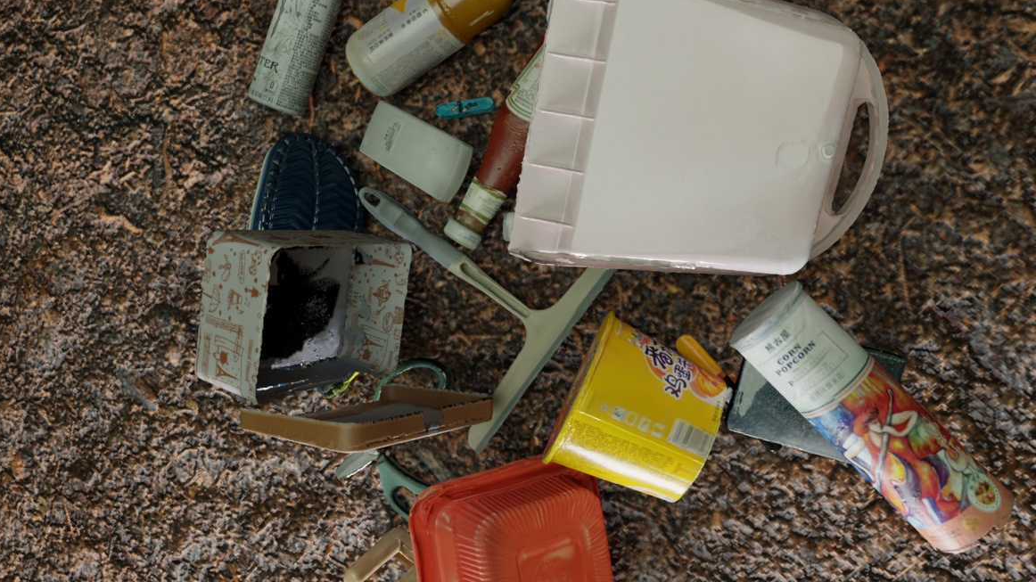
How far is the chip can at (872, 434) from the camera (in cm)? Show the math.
Edges: (758, 307), (986, 533)
Real size across the line of sight ≈ 24.2 cm
Size in the image = √((986 − 758)² + (533 − 307)²) = 321 px
Focal length ≈ 820 px
Depth = focal length × real size ÷ size in the image = 820 × 24.2 ÷ 321 = 61.8 cm
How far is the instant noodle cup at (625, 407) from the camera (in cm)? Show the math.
Edges: (671, 348), (610, 482)
Real size across the line of sight ≈ 12.1 cm
Size in the image = √((671 − 610)² + (482 − 348)²) = 147 px
Depth = focal length × real size ÷ size in the image = 820 × 12.1 ÷ 147 = 67.5 cm
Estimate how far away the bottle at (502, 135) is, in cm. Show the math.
Edges: (544, 41), (452, 240)
Real size across the line of sight ≈ 19.3 cm
Size in the image = √((544 − 452)² + (240 − 41)²) = 219 px
Depth = focal length × real size ÷ size in the image = 820 × 19.3 ÷ 219 = 72.3 cm
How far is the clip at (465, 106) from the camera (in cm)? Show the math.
Edges: (435, 113), (494, 103)
Real size across the line of sight ≈ 5.6 cm
Size in the image = √((494 − 435)² + (113 − 103)²) = 60 px
Depth = focal length × real size ÷ size in the image = 820 × 5.6 ÷ 60 = 76.5 cm
